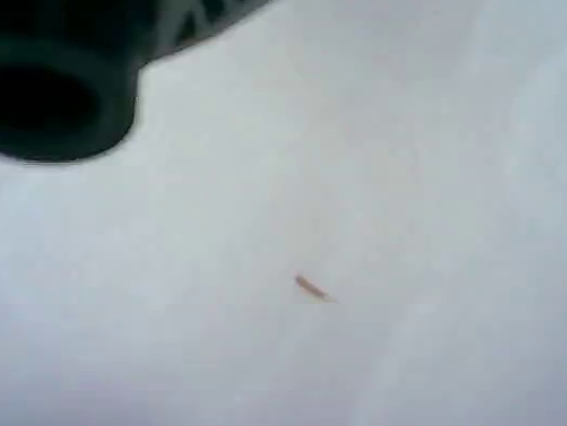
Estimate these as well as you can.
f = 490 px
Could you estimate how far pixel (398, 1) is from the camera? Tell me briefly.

Somewhere near 0.180 m.

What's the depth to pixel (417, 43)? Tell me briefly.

Looks like 0.186 m.

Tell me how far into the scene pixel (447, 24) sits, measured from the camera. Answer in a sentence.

Its depth is about 0.183 m.

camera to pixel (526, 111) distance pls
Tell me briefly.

Estimated at 0.195 m.

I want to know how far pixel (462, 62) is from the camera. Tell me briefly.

Somewhere near 0.188 m.

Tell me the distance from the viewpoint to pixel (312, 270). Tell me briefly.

About 0.220 m from the camera.

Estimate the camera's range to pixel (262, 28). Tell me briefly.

Somewhere near 0.182 m.

